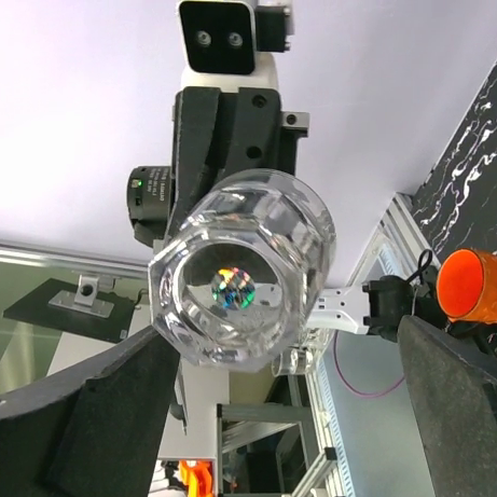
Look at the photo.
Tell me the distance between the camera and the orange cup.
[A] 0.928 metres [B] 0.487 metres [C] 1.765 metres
[B] 0.487 metres
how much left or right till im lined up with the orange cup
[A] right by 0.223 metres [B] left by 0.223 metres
[A] right by 0.223 metres
